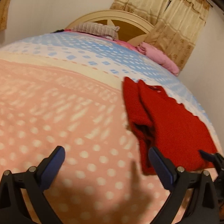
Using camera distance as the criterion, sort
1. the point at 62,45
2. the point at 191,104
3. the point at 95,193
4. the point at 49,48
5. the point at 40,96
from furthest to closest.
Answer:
the point at 191,104 > the point at 62,45 > the point at 49,48 > the point at 40,96 > the point at 95,193

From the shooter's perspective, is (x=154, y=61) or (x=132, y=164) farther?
(x=154, y=61)

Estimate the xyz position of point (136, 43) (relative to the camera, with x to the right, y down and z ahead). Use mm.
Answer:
(393, -1053, 1357)

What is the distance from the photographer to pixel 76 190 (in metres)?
0.080

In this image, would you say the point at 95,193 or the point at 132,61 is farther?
the point at 132,61

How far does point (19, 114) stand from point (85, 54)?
0.333 m

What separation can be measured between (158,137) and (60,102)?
0.159m

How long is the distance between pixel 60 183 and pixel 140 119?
5.39 inches

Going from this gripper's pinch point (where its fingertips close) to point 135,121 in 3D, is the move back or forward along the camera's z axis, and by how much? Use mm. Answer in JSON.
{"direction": "forward", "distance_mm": 30}

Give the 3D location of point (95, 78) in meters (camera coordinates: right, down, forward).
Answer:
(-0.039, -0.081, 0.242)

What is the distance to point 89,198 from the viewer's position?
7.8 centimetres

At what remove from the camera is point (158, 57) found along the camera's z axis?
104.1 cm

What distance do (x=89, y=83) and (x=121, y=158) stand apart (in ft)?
0.529

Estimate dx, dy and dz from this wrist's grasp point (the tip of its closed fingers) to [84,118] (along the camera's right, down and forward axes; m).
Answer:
(-0.033, -0.033, 0.025)

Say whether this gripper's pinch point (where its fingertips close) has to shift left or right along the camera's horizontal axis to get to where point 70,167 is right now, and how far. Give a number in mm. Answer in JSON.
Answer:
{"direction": "left", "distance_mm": 35}

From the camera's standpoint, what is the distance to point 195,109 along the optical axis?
18.76 inches

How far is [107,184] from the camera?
0.314ft

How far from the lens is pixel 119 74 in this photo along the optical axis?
31.1 centimetres

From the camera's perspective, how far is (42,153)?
91 mm

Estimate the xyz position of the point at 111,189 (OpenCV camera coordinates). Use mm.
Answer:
(1, 84, 93)

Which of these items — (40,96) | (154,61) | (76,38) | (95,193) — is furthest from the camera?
(154,61)

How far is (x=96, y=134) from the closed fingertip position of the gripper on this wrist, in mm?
22

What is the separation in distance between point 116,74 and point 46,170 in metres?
0.292

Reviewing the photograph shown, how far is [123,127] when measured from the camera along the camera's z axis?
16.8 cm

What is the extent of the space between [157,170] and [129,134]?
3.29 inches

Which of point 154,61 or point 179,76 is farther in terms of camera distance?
point 179,76

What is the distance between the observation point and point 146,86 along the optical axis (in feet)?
0.899
